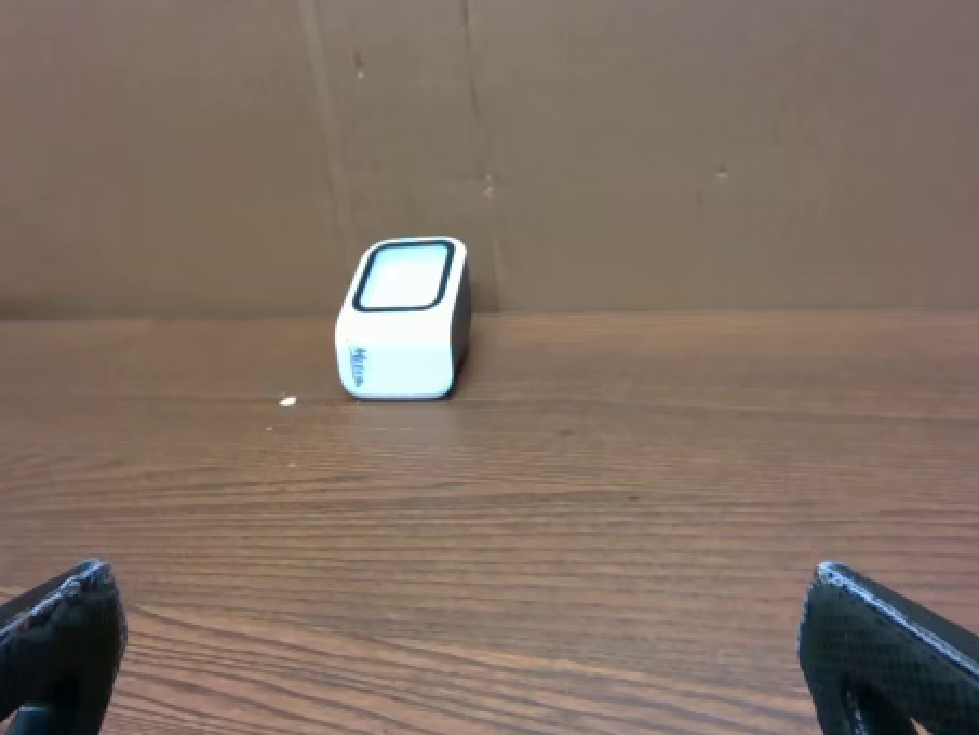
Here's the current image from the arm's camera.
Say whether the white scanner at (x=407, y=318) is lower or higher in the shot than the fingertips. higher
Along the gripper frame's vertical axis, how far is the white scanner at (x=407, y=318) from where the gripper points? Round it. 13cm down
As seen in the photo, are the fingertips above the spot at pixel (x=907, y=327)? nope
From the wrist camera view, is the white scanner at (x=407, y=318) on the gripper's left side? yep
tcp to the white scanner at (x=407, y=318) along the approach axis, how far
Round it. 40cm
